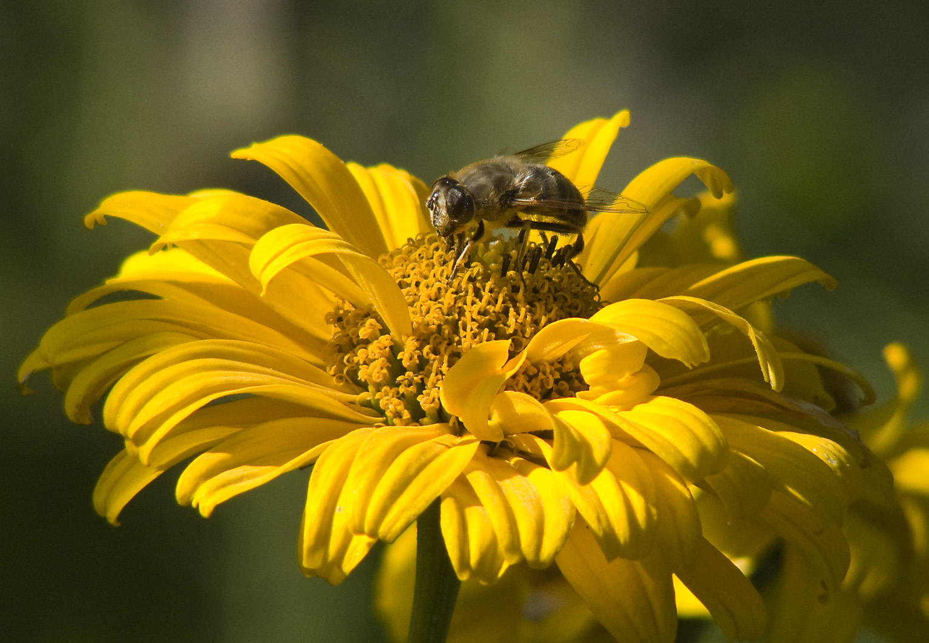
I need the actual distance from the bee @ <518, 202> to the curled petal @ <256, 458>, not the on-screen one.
about 3.0 cm
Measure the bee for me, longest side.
about 1.6 cm
